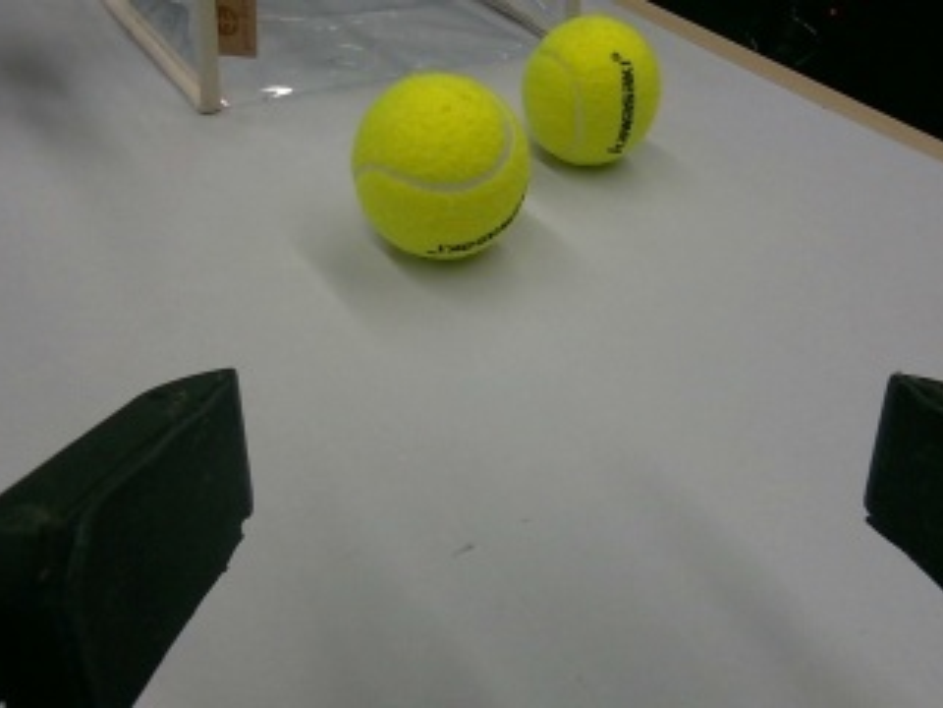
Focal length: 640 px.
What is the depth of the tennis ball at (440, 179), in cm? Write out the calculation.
Actual size ~ 6.2 cm
Edges: (440, 75), (440, 258)
Size in pixels = 258 - 75 = 183 px
Distance from the camera = focal length * actual size / size in pixels = 640 * 6.2 / 183 = 21.7 cm
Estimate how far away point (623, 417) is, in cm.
20.9
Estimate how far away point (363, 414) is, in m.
0.198
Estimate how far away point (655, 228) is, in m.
0.291
